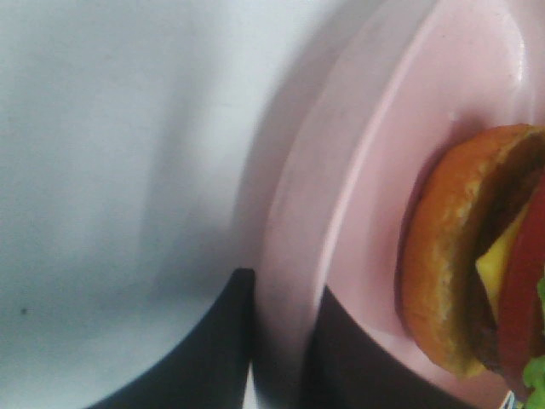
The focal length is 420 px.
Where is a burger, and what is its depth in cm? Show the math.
Position in the image: (473, 251)
Edge pixels: (472, 137), (472, 375)
Size in pixels = 375 - 137 = 238 px
Actual size ~ 8.2 cm
Distance from the camera = focal length * actual size / size in pixels = 420 * 8.2 / 238 = 14.5 cm
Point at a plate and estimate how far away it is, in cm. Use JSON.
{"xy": [432, 72], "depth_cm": 14.2}
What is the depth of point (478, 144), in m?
0.148
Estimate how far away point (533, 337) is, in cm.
12.2
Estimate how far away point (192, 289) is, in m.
0.120
